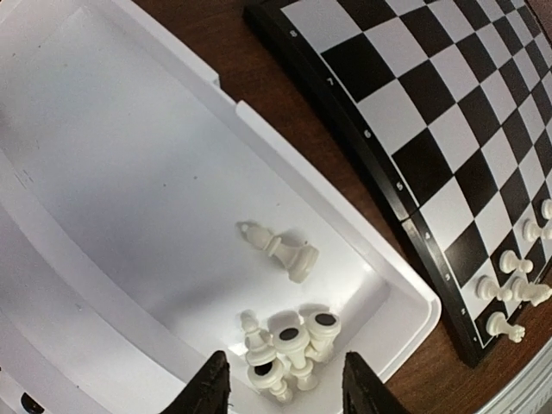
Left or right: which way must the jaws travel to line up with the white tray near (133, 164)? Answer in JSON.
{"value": "left"}
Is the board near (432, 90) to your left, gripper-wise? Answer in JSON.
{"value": false}
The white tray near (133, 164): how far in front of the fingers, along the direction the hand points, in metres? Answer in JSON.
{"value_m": 0.064}
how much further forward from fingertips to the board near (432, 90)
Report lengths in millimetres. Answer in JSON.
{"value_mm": 98}
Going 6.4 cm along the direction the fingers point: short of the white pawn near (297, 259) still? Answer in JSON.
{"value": false}
